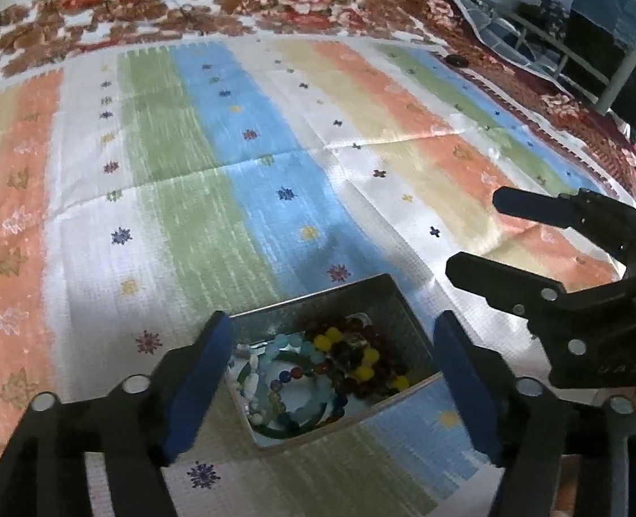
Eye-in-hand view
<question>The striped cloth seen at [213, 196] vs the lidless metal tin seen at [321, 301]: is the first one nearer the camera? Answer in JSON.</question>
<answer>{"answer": false}</answer>
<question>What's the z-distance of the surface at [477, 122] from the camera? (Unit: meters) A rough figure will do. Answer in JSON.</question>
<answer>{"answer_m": 0.64}</answer>
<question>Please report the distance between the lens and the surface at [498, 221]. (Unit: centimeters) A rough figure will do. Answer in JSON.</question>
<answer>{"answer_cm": 45}</answer>
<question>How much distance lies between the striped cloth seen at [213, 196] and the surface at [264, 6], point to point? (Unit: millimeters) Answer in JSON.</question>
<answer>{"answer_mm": 752}</answer>
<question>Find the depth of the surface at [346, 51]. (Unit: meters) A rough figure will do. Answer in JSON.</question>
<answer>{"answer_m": 0.72}</answer>
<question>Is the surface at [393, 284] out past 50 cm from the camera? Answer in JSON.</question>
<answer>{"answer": false}</answer>
